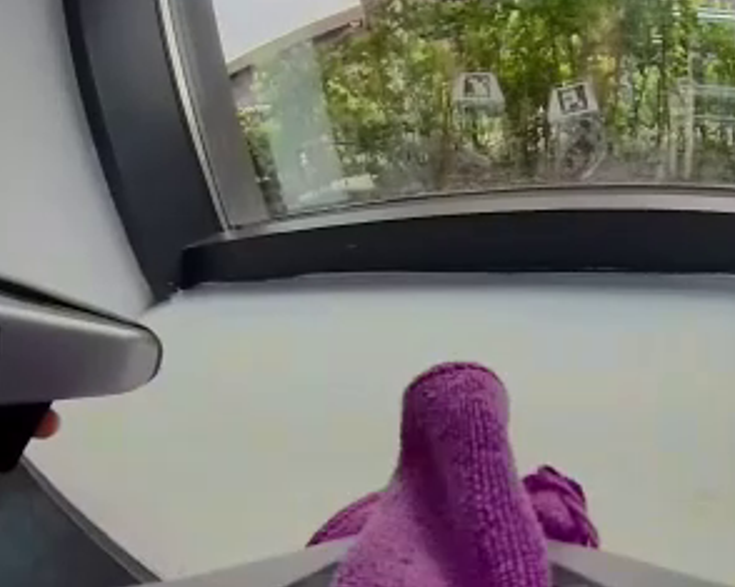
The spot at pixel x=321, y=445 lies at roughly 18.7 centimeters from the camera.
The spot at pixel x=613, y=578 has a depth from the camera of 5.2 centimeters.
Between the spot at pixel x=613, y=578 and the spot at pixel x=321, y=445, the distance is 15.5 centimeters.
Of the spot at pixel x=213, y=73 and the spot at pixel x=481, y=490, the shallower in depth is the spot at pixel x=481, y=490.
